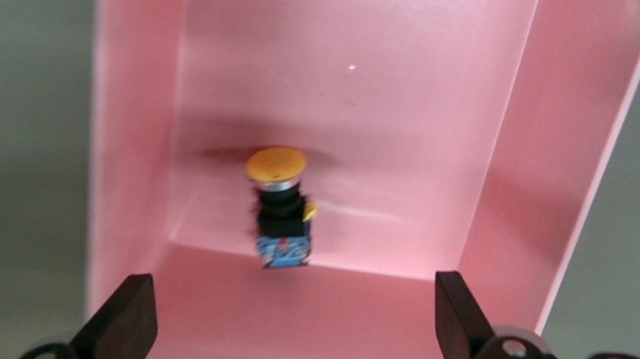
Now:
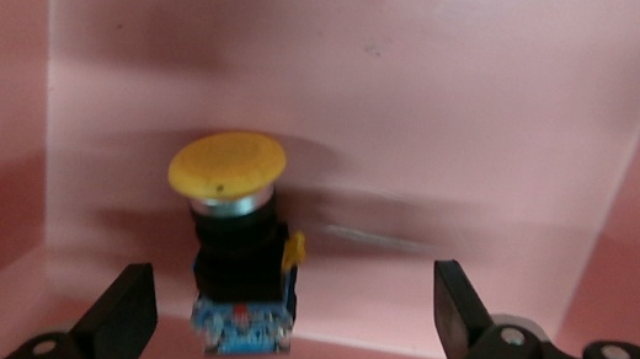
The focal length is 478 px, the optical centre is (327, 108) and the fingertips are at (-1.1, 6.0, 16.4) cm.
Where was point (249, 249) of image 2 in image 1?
[287, 210]
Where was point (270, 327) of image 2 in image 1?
[298, 250]
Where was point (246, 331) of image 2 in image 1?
[285, 254]
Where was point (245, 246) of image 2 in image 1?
[284, 208]
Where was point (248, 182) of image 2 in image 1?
[287, 174]
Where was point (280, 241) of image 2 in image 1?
[302, 205]
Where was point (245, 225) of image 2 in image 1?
[284, 196]
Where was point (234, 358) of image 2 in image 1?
[278, 269]
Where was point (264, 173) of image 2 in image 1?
[295, 170]
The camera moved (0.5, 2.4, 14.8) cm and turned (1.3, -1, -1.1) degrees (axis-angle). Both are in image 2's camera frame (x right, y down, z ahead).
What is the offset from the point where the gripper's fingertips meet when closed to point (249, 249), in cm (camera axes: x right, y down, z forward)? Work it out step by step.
In image 1: (287, 210)
Lens distortion: small
Without the rotation = (287, 210) rotated by (-1.3, 1, 1.1) degrees = (293, 221)
Disparity in x = 293 − 249 = 44 px
Pixels from centre = 293 − 327 = -34 px
Depth = (focal length × move right − pixels from centre × move ahead) ÷ disparity = (478 × 0.5 − (-34) × 14.8) ÷ 44 = (239 − (-503.2)) ÷ 44 = 742.2 ÷ 44 = 16.9 cm
Right of the camera = (x − centre x) × depth ÷ focal length = (249 − 327) × 16.9 ÷ 478 = -2.8 cm
Down from the camera = (y − centre y) × depth ÷ focal length = (249 − 108) × 16.9 ÷ 478 = 5.0 cm
From the fingertips = (right, down, depth) − fingertips = (-2.8, 5.0, 16.9) − (-1.1, 6.0, 16.4) = (-1.7, -1.0, 0.5) cm
Between the fingers? maybe
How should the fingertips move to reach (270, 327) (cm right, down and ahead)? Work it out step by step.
In image 1: (298, 250)
Lens distortion: small
Without the rotation = (298, 250) rotated by (-1.3, 1, 1.1) degrees = (303, 261)
Disparity in y = 261 − 327 = -66 px
Pixels from centre = 261 − 108 = 153 px
Depth = (focal length × move down − pixels from centre × move ahead) ÷ disparity = (478 × 2.4 − 153 × 14.8) ÷ (-66) = (1147.2 − 2264.4) ÷ (-66) = -1117.2 ÷ (-66) = 16.9 cm
Right of the camera = (x − centre x) × depth ÷ focal length = (270 − 327) × 16.9 ÷ 478 = -2.0 cm
Down from the camera = (y − centre y) × depth ÷ focal length = (327 − 108) × 16.9 ÷ 478 = 7.7 cm
From the fingertips = (right, down, depth) − fingertips = (-2.0, 7.7, 16.9) − (-1.1, 6.0, 16.4) = (-0.9, 1.7, 0.5) cm
Between the fingers? no
